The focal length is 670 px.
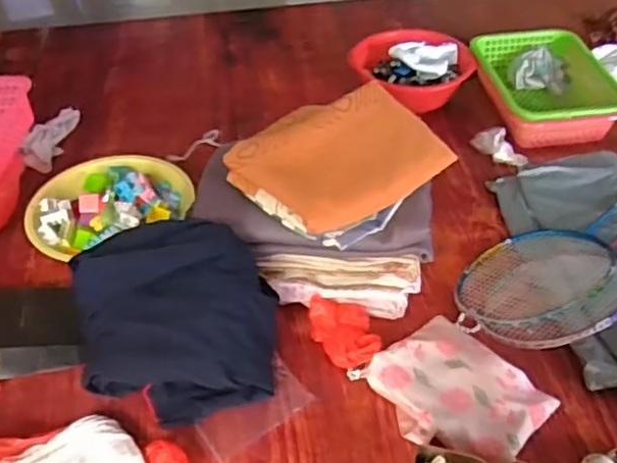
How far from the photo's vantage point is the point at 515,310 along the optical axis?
0.938 metres

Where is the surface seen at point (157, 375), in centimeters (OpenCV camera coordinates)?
(-18.1, 17.3, 80.9)

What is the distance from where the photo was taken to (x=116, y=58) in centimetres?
156.8

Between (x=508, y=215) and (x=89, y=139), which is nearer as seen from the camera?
(x=508, y=215)

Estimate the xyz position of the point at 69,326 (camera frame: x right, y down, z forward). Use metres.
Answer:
(-0.326, 0.130, 0.922)

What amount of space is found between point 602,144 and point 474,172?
278 millimetres

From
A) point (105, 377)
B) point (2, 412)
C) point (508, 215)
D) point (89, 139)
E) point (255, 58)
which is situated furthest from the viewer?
point (255, 58)

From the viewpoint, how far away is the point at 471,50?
4.362ft

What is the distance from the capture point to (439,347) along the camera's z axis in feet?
2.862

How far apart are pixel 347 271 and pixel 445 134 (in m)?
0.465

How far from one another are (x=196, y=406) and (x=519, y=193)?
626 millimetres

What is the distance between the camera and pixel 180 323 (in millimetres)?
820

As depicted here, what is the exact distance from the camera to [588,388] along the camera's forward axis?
86.1cm

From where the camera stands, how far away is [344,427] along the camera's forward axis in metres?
0.839

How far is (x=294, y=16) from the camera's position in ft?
5.594

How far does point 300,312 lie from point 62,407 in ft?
1.101

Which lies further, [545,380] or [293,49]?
[293,49]

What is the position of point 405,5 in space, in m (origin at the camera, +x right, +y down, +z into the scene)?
(0.245, -0.572, 1.705)

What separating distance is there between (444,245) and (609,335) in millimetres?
279

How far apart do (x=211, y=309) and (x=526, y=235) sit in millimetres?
498

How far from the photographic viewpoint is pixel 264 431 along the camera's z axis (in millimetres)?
832

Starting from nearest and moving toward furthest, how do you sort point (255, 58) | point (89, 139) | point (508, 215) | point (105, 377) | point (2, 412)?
point (105, 377)
point (2, 412)
point (508, 215)
point (89, 139)
point (255, 58)

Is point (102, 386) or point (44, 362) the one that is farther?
point (44, 362)
